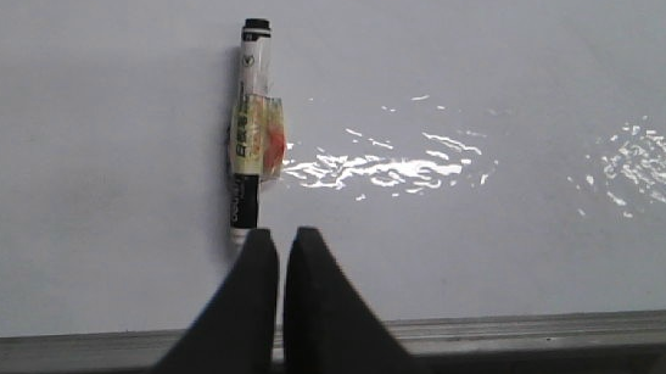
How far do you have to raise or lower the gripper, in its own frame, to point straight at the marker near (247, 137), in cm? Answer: down by 5.0 cm
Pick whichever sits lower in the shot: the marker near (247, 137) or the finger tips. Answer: the finger tips
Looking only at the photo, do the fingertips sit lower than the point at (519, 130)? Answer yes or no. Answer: yes
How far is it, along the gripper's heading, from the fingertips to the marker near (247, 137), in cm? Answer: 17.8 cm
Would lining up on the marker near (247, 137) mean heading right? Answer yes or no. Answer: no
